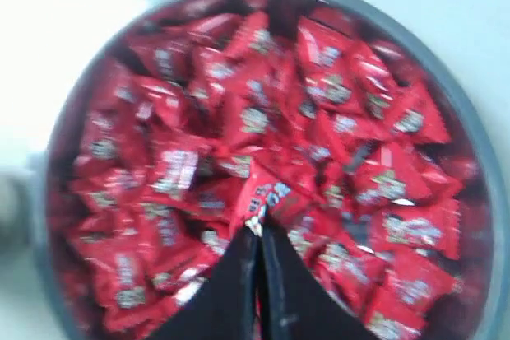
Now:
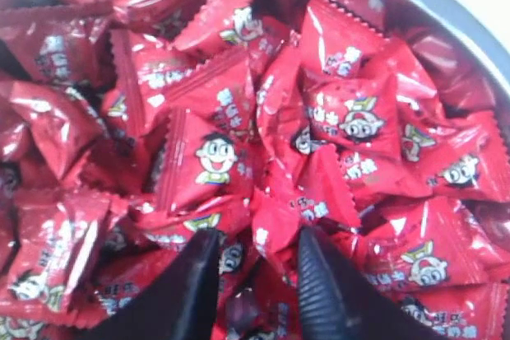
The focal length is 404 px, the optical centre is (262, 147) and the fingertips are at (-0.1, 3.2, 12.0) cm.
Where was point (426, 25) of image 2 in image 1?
[375, 30]
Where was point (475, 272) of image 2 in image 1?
[425, 190]
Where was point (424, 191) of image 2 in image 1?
[386, 136]
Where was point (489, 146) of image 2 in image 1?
[424, 105]
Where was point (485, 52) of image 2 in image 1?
[413, 45]
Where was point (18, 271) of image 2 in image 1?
[154, 177]
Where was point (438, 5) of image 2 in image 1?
[379, 18]
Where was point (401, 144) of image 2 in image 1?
[367, 106]
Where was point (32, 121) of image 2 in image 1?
[154, 99]
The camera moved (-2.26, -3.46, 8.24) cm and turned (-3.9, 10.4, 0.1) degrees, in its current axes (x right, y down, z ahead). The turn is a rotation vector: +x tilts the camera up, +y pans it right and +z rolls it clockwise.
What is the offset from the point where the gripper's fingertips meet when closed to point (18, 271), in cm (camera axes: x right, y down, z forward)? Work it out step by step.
Same point in image 1: (154, 177)
Lens distortion: small
With the camera's turn undone = (154, 177) rotated by (3.9, -10.4, -0.1) degrees = (71, 151)
Parallax in y = 151 - 271 = -120 px
Pixels from centre = 151 - 147 = 4 px
Depth = (focal length * move down - pixels from centre * move ahead) / parallax = (404 * (-3.46) - 4 * 8.24) / (-120) = (-1397.84 - 32.96) / (-120) = -1430.8 / (-120) = 11.9 cm
Right of the camera = (x - centre x) * depth / focal length = (18 - 262) * 11.9 / 404 = -7.2 cm
Down from the camera = (y - centre y) * depth / focal length = (271 - 147) * 11.9 / 404 = 3.7 cm
From the fingertips = (right, down, depth) - fingertips = (-7.2, 3.7, 11.9) - (-0.1, 3.2, 12.0) = (-7.1, 0.5, -0.1) cm
Between the fingers? no
